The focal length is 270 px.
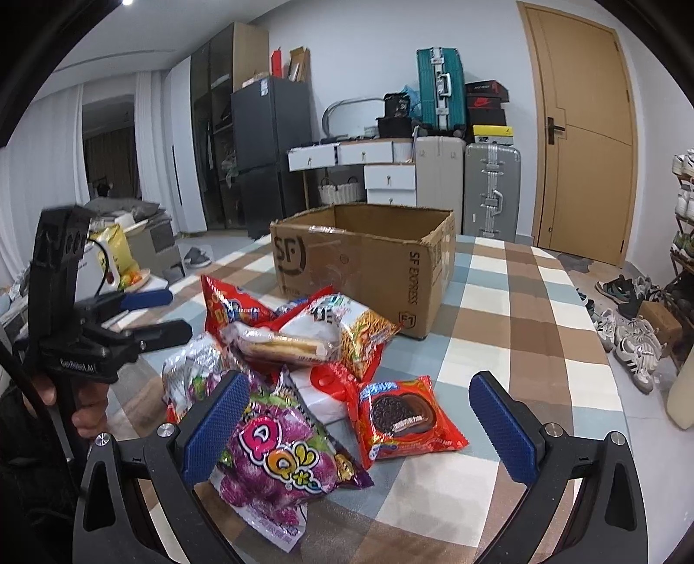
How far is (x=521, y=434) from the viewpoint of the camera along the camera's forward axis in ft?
0.203

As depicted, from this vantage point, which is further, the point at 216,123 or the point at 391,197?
the point at 216,123

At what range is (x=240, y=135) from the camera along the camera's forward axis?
2.172 metres

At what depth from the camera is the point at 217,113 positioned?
221.9 cm

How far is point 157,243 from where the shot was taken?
159.3 cm

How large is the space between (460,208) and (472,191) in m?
0.167

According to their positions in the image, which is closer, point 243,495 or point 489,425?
point 489,425

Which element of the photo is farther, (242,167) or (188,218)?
(188,218)

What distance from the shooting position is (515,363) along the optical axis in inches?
9.60

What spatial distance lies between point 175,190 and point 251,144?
176.5 centimetres

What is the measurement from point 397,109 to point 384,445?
2199 millimetres

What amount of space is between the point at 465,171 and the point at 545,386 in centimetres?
192.3

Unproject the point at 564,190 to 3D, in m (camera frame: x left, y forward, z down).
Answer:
(-2.078, 1.930, -1.111)

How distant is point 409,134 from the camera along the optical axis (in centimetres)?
180.1

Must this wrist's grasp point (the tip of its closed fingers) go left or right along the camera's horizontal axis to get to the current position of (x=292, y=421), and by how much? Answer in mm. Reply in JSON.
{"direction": "left", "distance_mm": 40}

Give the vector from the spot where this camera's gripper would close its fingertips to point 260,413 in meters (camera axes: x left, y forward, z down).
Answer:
(0.060, 0.010, 0.030)

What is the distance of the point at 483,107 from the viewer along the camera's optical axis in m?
1.520

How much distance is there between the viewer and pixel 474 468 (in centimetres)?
15.4

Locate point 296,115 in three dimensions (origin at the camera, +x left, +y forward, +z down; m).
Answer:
(0.638, 2.167, -1.872)

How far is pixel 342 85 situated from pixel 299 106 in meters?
0.500

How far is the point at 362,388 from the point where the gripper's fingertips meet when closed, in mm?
68

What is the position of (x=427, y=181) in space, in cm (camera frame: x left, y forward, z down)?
(-51.7, 184.7, -91.0)

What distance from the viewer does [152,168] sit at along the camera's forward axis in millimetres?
2596

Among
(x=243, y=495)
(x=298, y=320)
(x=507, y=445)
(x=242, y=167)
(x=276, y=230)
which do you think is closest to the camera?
(x=507, y=445)

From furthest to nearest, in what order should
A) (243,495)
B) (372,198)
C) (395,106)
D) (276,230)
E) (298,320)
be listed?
(372,198) → (395,106) → (276,230) → (298,320) → (243,495)

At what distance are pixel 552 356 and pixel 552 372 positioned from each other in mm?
27

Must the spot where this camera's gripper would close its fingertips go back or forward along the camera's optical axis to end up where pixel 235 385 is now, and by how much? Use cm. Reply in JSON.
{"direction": "back", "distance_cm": 3.7}
